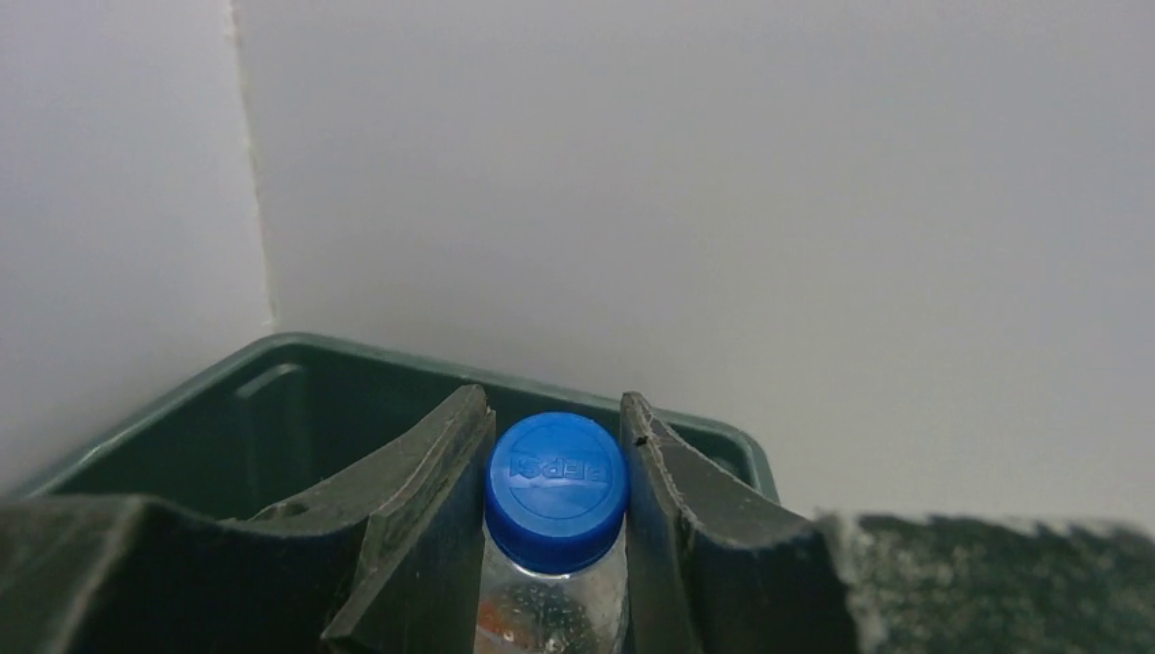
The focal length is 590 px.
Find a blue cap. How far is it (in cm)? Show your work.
Pixel: (555, 484)
Edge pixels: (557, 413), (557, 572)
Apparent size = 572 − 413 = 159 px
Real size ≈ 3.0 cm
Distance from the camera = focal length × real size / apparent size = 590 × 3.0 / 159 = 11.1 cm
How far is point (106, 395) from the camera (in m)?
0.270
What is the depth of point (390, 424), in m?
0.321
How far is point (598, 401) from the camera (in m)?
0.304
